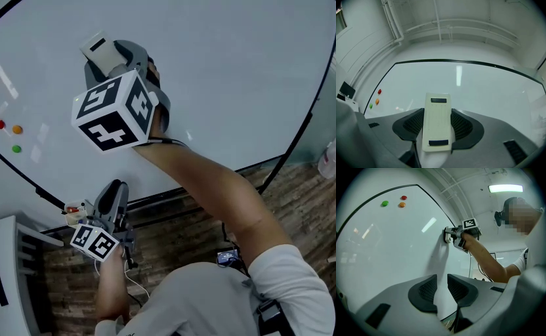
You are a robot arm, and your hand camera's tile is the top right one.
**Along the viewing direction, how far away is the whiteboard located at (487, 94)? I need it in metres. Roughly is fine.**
0.12

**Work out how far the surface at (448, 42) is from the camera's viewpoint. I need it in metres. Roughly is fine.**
1.23

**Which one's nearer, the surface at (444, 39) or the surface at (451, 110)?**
surface at (451, 110)

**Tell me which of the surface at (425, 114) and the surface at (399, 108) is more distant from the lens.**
surface at (399, 108)

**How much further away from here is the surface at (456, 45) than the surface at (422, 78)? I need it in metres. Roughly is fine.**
0.90

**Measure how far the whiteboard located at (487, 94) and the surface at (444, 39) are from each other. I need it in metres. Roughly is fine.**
1.90

